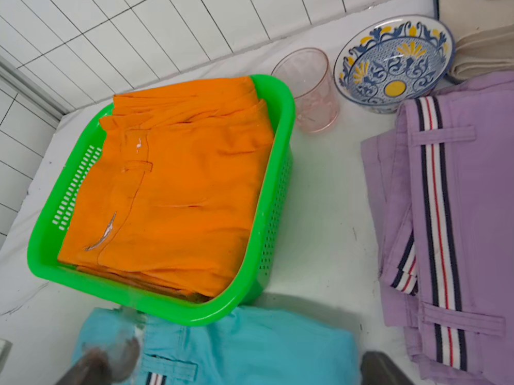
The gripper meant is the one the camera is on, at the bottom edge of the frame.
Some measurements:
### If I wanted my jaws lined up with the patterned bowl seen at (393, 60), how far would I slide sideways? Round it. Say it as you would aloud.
Nineteen centimetres to the right

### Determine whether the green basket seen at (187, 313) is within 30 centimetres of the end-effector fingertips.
Yes

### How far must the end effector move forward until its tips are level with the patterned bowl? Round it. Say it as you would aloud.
Thirty-eight centimetres

